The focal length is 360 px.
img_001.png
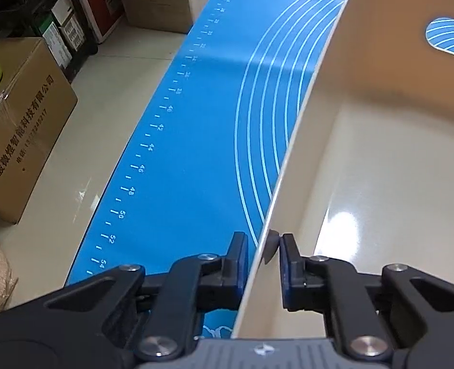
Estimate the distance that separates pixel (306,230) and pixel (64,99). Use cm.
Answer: 82.2
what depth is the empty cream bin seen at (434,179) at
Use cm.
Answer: 24.0
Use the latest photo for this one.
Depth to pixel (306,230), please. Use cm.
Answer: 22.8
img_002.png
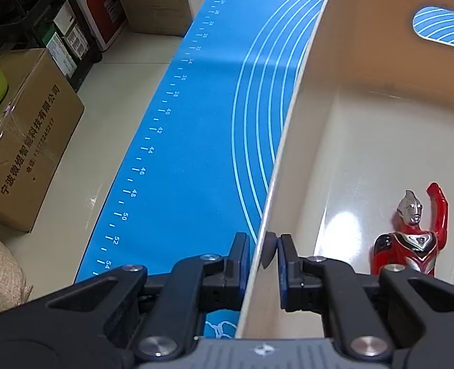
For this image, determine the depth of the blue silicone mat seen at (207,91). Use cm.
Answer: 30.2
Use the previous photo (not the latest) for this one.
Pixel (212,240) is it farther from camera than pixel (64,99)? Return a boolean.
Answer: False
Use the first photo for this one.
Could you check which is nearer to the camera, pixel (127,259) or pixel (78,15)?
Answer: pixel (127,259)
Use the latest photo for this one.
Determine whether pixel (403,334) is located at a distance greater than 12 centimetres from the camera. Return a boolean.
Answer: False
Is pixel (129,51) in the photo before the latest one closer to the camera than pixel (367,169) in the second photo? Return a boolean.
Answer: False
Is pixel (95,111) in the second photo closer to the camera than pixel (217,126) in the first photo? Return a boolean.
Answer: False
